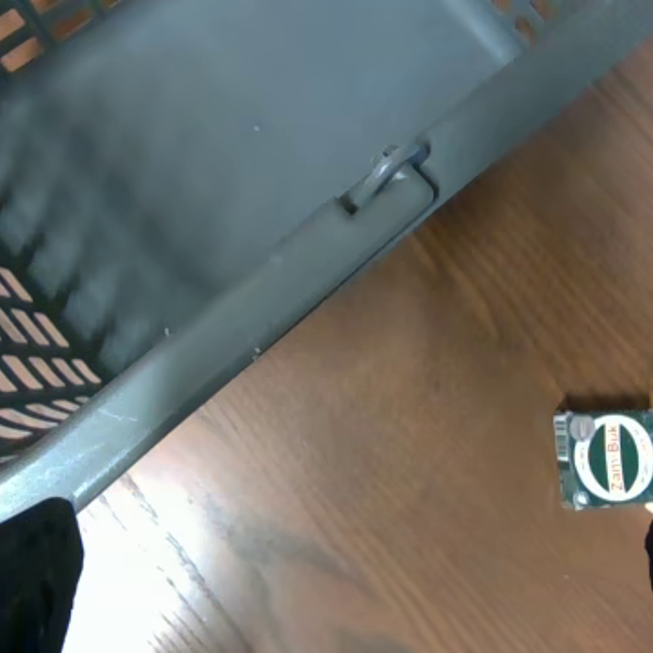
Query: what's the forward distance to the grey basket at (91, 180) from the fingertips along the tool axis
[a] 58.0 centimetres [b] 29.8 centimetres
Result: [b] 29.8 centimetres
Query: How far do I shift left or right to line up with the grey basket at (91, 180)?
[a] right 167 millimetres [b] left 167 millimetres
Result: [b] left 167 millimetres
